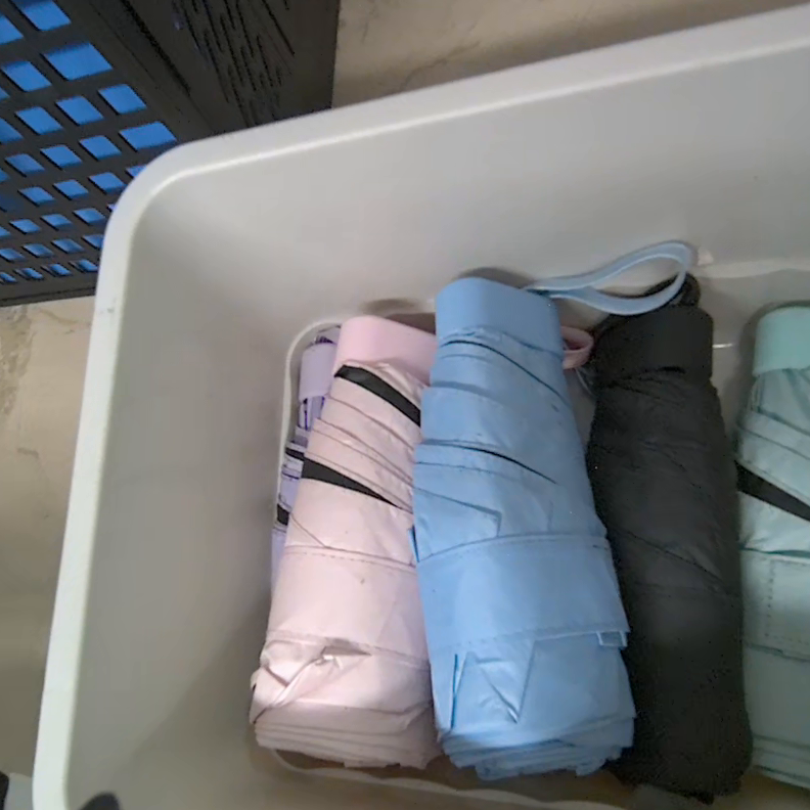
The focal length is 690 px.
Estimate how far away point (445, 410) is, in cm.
24.0
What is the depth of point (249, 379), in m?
0.283
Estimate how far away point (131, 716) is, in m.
0.215
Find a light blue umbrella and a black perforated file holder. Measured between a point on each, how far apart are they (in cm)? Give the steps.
Light blue umbrella: at (518, 575), depth ≈ 21.3 cm
Black perforated file holder: at (75, 4), depth ≈ 22.4 cm
Difference across the image ≈ 22.2 cm
Depth difference = 22.4 - 21.3 = 1.1 cm
Straight-line distance = √(difference across the image² + depth difference²) = √(22.2² + 1.1²) = 22.2 cm
